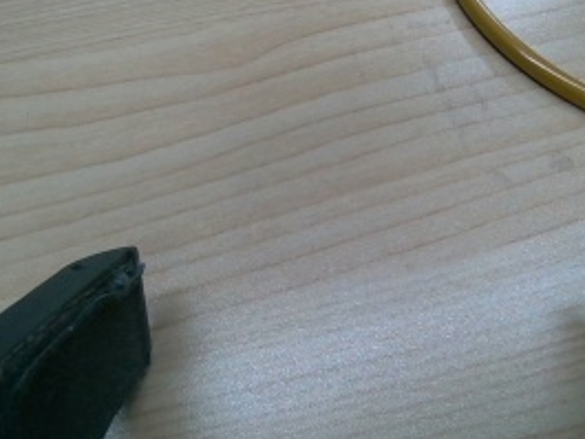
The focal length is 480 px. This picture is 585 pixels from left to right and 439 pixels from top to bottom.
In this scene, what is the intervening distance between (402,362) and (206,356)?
4.6 cm

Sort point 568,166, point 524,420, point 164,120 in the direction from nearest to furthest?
1. point 524,420
2. point 568,166
3. point 164,120

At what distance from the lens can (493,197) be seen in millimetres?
126

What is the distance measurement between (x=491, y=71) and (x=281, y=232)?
0.272 feet

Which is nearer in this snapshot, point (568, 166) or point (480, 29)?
point (568, 166)

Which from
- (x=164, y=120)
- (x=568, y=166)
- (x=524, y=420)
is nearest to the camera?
(x=524, y=420)

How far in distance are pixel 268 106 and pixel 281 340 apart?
71 mm

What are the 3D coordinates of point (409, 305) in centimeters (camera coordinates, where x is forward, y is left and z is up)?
(11.5, -2.9, -2.1)

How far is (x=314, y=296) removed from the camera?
119mm

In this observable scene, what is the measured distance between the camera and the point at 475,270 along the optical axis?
117mm

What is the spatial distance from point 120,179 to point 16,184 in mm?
30

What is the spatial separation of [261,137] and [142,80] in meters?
0.045

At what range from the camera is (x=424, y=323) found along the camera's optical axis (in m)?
0.113

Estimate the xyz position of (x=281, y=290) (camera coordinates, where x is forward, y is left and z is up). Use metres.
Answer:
(0.120, 0.003, -0.018)

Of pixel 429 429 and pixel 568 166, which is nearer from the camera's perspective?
pixel 429 429

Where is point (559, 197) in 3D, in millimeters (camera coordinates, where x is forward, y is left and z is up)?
(124, -72, 6)

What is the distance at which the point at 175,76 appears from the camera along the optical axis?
0.156 m

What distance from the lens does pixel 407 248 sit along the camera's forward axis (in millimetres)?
122

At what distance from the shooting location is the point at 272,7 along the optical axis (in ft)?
0.543

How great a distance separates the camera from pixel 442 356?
0.357 ft

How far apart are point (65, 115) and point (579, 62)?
0.159 metres

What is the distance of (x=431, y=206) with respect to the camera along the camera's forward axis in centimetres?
12.7

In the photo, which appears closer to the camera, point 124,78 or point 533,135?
point 533,135
